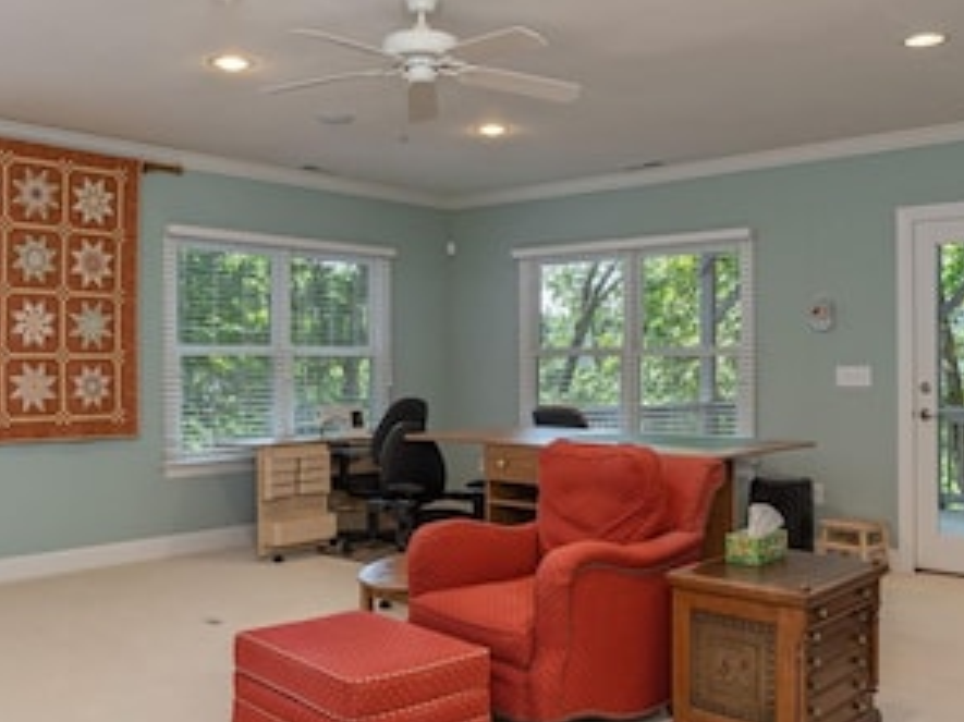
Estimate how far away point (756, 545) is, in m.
3.307
